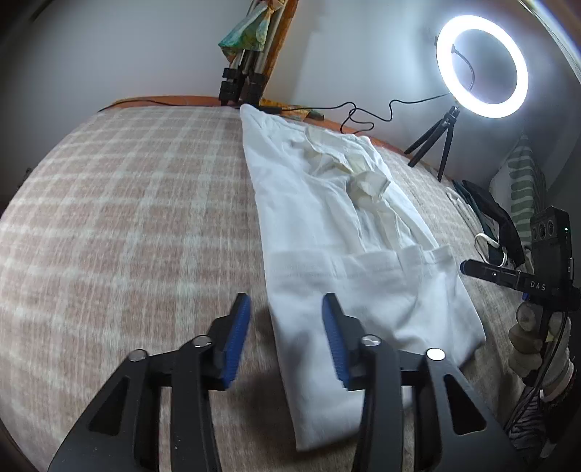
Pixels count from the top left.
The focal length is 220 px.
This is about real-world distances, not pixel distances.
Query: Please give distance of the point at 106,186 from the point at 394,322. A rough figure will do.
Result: Close to 28 centimetres.
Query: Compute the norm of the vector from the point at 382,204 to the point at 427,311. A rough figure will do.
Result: Just about 13 centimetres.
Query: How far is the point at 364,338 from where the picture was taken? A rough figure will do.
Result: The point at 364,338 sits about 8 centimetres away.
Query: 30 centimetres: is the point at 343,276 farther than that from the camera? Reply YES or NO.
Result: NO.
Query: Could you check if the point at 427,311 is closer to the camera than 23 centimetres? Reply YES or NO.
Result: YES.
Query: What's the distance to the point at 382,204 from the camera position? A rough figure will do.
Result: About 23 centimetres from the camera.
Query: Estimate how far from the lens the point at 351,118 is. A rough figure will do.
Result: It's roughly 47 centimetres from the lens.
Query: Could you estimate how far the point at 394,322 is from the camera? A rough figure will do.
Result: Looks like 15 centimetres.
